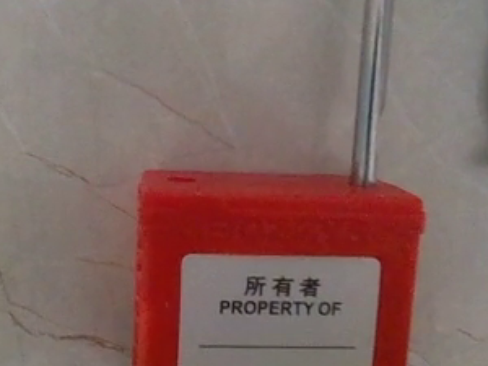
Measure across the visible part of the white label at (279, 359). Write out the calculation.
Real size ≈ 2.7 cm
Opposite edges: (179, 357), (371, 361)
Size in the image = √((371 - 179)² + (361 - 357)²) = 192 px
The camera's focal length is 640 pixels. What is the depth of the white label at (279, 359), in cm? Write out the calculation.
Depth = focal length · real size / size in the image = 640 · 2.7 / 192 = 9.0 cm
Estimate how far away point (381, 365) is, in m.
0.088
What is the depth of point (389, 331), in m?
0.088
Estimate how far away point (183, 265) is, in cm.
8.4
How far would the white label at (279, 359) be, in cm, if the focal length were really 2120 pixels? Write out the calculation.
Depth = focal length · real size / size in the image = 2120 · 2.7 / 192 = 29.8 cm
